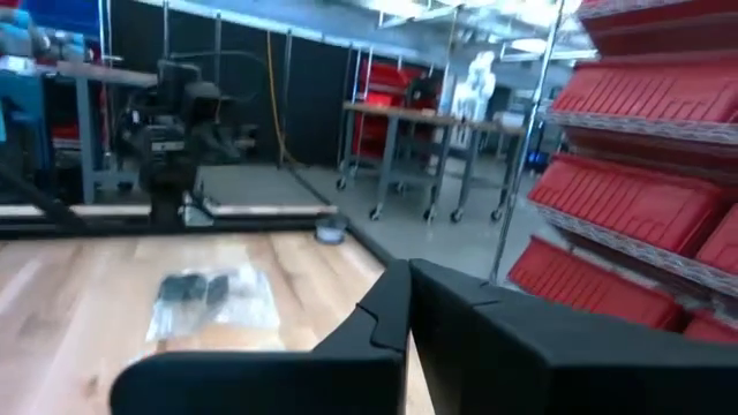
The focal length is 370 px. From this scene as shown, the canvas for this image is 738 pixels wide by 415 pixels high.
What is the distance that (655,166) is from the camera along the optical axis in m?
1.148

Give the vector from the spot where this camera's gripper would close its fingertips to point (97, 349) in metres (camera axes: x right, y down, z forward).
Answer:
(-0.291, 0.126, 0.270)

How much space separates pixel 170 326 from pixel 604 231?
1185mm

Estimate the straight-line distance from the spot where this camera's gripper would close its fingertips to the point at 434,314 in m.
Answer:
0.030

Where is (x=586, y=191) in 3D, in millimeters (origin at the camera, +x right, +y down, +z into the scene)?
(732, -59, 1261)

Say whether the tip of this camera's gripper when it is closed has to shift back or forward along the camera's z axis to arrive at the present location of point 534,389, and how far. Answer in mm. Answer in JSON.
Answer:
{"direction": "back", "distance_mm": 68}

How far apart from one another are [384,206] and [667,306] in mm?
2752

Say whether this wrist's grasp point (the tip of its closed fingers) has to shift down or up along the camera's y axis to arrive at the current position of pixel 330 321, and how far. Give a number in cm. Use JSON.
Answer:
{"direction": "down", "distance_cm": 12.9}

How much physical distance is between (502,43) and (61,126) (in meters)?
4.541

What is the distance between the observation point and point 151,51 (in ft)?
10.629

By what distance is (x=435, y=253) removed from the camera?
9.106 ft

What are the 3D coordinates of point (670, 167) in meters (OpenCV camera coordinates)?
(0.898, -0.125, 1.107)

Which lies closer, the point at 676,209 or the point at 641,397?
the point at 641,397

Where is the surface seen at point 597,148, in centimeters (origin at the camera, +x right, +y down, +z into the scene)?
(79.5, -21.4, 129.8)

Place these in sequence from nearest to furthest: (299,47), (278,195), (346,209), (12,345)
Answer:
(12,345) < (278,195) < (346,209) < (299,47)

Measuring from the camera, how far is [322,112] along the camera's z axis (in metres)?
4.091

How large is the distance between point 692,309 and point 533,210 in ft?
1.800

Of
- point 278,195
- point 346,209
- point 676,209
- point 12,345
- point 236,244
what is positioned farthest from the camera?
point 346,209

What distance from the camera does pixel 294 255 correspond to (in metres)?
0.665

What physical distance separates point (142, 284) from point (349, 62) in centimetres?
393.8

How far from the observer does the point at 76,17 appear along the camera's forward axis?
2.492m

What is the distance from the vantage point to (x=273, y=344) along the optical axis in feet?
1.418

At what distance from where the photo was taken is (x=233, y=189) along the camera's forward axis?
10.048ft

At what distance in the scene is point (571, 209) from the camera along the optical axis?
1273 mm

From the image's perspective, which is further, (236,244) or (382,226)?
(382,226)

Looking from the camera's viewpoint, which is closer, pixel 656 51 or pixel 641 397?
pixel 641 397

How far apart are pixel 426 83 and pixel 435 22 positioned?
1349 mm
